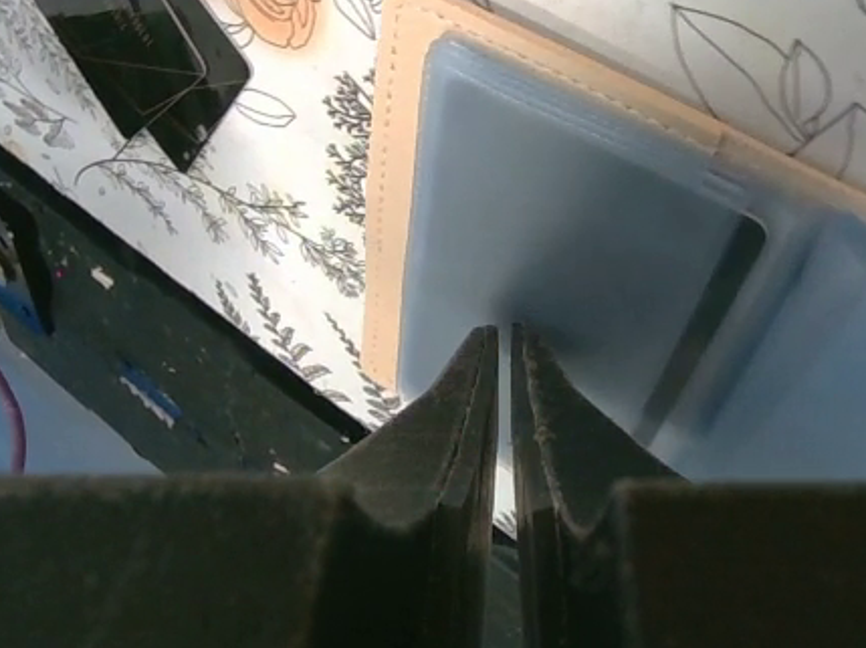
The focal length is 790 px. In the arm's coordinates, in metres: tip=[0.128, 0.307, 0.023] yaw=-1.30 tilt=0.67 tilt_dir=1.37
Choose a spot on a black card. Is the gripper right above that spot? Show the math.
Black card: pixel (144, 41)
Going straight down, the gripper lands at: (534, 317)
Error right in the image: about -0.109 m
Error up in the image: about 0.036 m
Image right, in the arm's axes = (cos(yaw), sin(yaw)) = (cos(-1.30), sin(-1.30)) = (0.267, -0.964)
Image up, in the arm's axes = (-sin(yaw), cos(yaw)) = (0.964, 0.267)
Move = error right * image right + error up * image up = -0.109 * (0.267, -0.964) + 0.036 * (0.964, 0.267) = (0.006, 0.115) m
New position = tip + move = (0.128, 0.307) + (0.006, 0.115) = (0.134, 0.422) m
Distance to move = sqrt(0.006^2 + 0.115^2) = 0.115 m
Lined up (within 0.02 m)? 0.115 >= 0.02, so no
